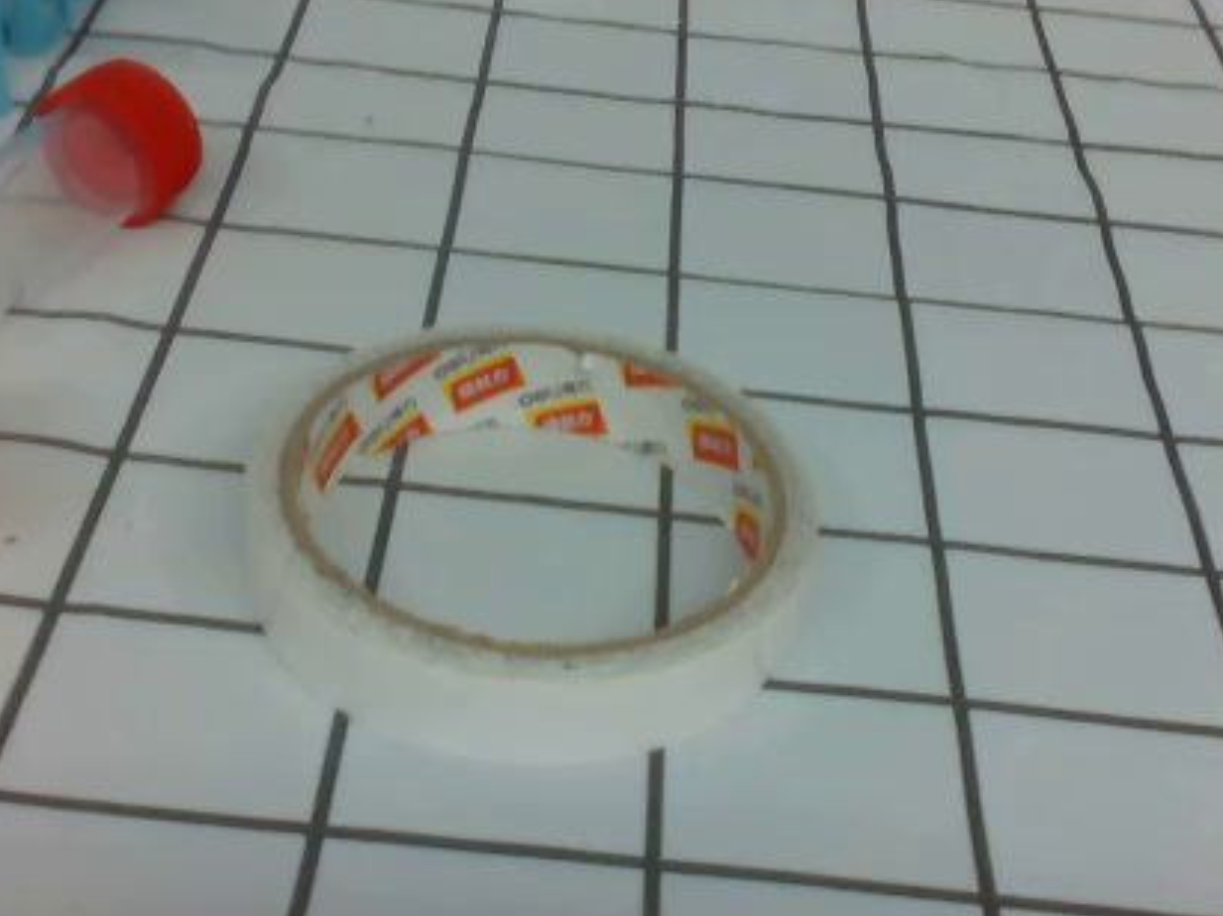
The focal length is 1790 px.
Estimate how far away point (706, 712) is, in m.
0.29
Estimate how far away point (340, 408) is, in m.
0.32
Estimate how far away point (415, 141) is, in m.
0.42
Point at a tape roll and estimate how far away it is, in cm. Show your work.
Position in the image: (462, 691)
Edge pixels: (251, 545), (813, 545)
Apparent size = 813 - 251 = 562 px
Real size ≈ 9.3 cm
Depth = focal length · real size / apparent size = 1790 · 9.3 / 562 = 29.6 cm
